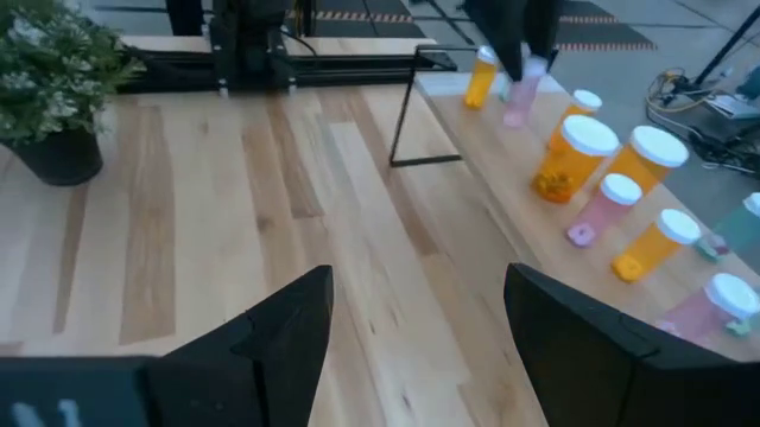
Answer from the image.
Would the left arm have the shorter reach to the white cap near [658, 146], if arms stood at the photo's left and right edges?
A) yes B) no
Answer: B
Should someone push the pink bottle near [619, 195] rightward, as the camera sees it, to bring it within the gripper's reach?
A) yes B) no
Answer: B
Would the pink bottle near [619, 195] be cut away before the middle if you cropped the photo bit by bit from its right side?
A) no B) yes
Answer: B
